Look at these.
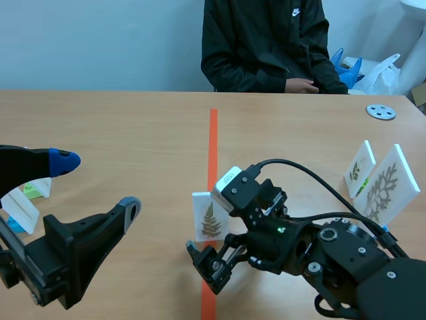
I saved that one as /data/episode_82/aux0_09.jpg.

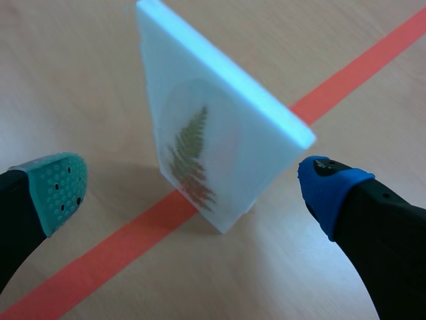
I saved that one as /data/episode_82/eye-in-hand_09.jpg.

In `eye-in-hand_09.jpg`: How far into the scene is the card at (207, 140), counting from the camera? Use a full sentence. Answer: The z-distance from the camera to the card at (207, 140) is 8.8cm.
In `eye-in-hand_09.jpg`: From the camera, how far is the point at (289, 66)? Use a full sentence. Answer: The depth of the point at (289, 66) is 21.9cm.
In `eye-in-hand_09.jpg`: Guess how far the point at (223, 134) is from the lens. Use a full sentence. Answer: The camera sees the point at (223, 134) at a depth of 7.7cm.
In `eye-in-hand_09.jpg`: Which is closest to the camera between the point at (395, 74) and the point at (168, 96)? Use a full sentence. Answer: Of the point at (168, 96) and the point at (395, 74), the one nearer the lens is the point at (168, 96).
